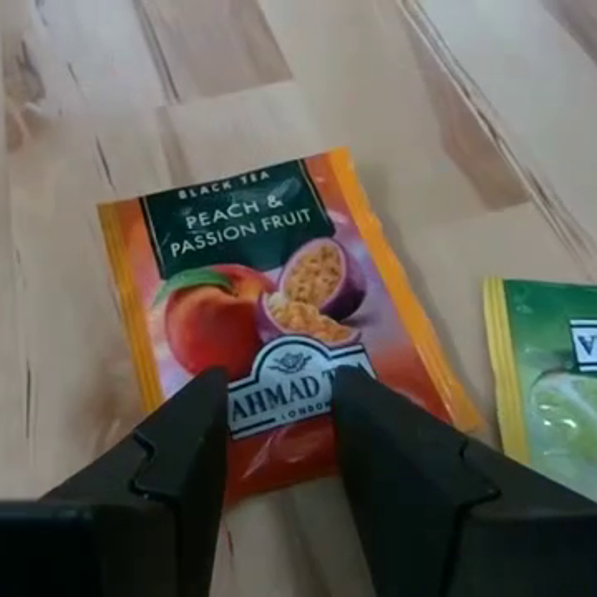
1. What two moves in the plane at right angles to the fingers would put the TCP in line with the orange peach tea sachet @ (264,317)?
Left by 0.6 centimeters, up by 2.1 centimeters.
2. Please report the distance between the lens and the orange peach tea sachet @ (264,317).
Approximately 9.5 centimeters.
